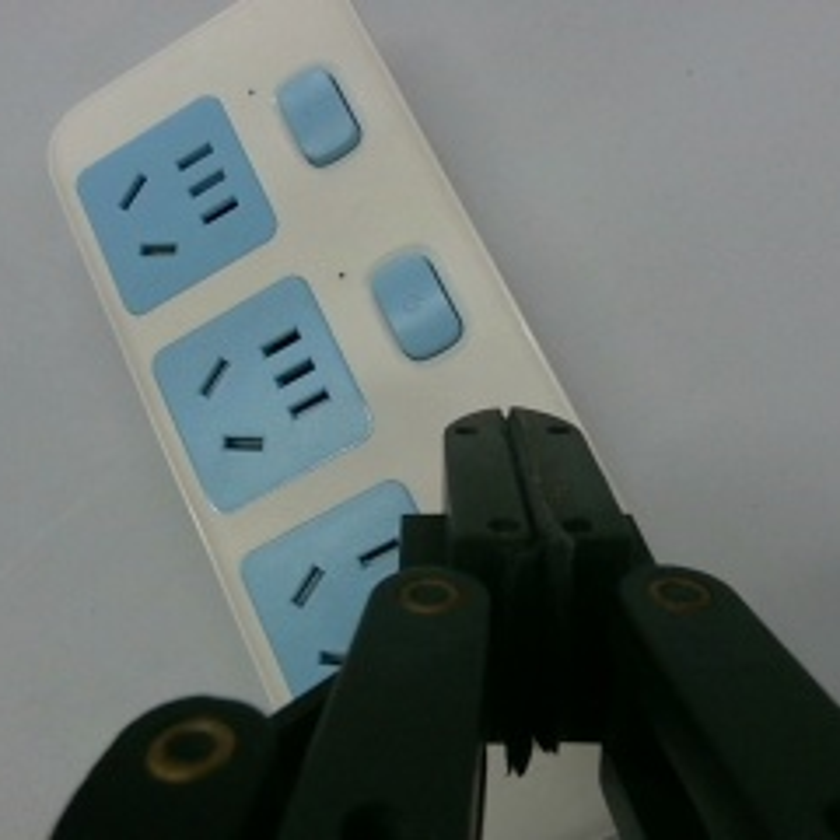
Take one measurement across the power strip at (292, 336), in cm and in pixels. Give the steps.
Actual size ≈ 7.0 cm
Edges: (147, 409), (482, 241)
Size in the image = sqrt((482 - 147)^2 + (409 - 241)^2) = 375 px
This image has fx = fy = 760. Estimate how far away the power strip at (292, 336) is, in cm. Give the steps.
Distance = focal length * actual size / size in the image = 760 * 7.0 / 375 = 14.2 cm
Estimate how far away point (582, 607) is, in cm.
7.8
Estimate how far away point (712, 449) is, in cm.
15.0
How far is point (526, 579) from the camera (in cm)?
7.9
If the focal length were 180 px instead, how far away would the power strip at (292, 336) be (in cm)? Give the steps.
Distance = focal length * actual size / size in the image = 180 * 7.0 / 375 = 3.4 cm
